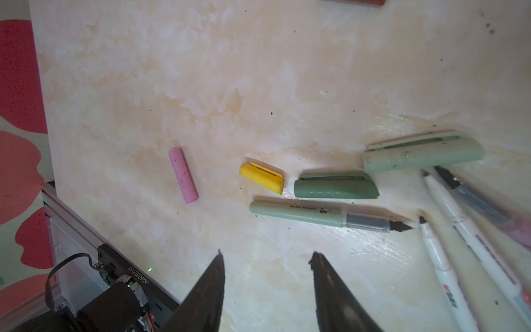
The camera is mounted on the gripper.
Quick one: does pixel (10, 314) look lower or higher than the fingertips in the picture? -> lower
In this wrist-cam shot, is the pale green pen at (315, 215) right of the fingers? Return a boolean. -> true
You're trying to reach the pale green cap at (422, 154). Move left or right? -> right
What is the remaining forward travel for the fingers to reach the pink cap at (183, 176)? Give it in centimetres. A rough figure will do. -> 11 cm
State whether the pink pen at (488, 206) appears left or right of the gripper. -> right
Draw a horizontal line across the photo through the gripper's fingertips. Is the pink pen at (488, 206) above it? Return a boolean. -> true
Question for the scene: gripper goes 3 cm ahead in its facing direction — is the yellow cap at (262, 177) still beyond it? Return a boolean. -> true
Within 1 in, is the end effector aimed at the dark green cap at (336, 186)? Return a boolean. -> false
